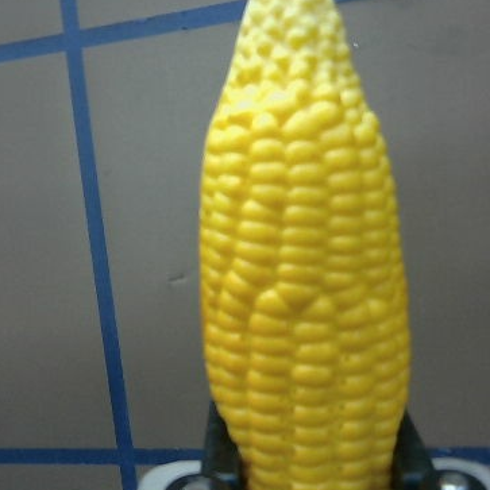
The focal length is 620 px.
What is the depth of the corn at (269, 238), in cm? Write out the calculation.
Real span ~ 3.7 cm
Opposite edges: (200, 241), (397, 234)
Apparent span = sqrt((397 - 200)**2 + (241 - 234)**2) = 197 px
Depth = focal length * real span / apparent span = 620 * 3.7 / 197 = 11.6 cm
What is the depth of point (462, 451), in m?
0.314
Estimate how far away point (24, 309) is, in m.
0.365
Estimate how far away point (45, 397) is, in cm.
36.8
